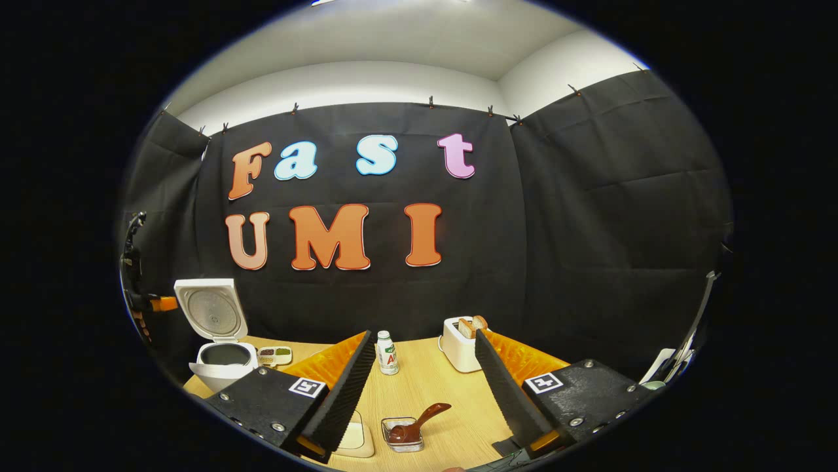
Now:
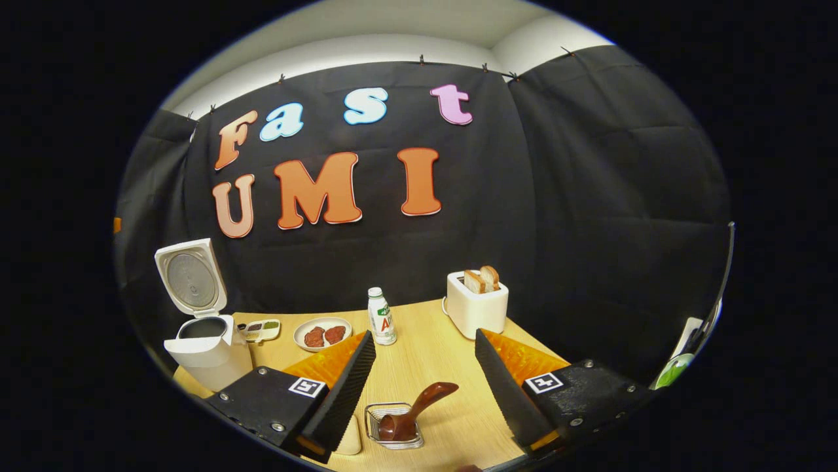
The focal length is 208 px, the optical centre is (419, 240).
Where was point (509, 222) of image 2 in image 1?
[502, 269]
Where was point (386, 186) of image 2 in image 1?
[393, 238]
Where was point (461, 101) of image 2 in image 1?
[465, 152]
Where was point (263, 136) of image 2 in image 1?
[277, 174]
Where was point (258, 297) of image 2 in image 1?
[269, 324]
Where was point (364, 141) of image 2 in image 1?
[374, 193]
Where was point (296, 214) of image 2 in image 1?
[309, 257]
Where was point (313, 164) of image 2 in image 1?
[326, 212]
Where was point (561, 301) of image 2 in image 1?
[547, 339]
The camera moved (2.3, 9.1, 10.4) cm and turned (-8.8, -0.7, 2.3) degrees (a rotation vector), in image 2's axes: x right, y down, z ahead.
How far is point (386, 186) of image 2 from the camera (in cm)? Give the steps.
In image 1: (393, 238)
Lens distortion: too large to triangulate
Depth ≈ 77.0 cm
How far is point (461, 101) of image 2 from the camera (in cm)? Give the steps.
In image 1: (465, 152)
Lens distortion: too large to triangulate
Depth ≈ 73.3 cm
